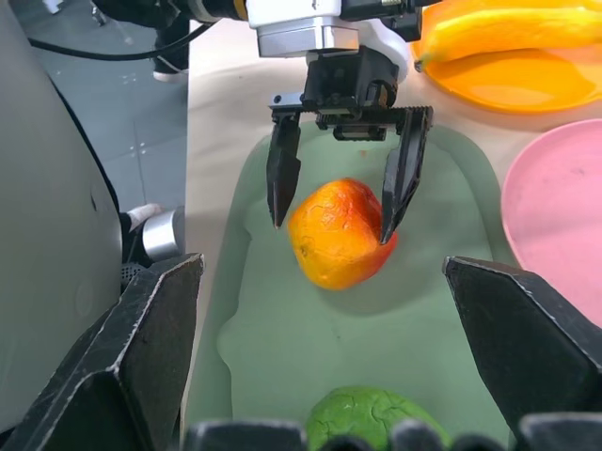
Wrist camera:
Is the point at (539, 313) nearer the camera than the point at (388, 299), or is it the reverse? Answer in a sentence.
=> The nearer one is the point at (539, 313).
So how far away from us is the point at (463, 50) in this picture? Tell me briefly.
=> 34.0 cm from the camera.
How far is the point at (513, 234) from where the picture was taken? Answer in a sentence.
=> I'd say 25.5 cm.
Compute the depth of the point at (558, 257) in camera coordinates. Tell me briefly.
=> About 24.7 cm.
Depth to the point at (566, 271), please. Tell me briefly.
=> Maybe 24.2 cm.
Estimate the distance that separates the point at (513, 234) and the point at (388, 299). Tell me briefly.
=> About 9.8 cm apart.
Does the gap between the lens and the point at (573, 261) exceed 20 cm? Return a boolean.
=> True
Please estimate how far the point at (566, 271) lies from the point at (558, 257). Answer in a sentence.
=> That's roughly 1.0 cm.
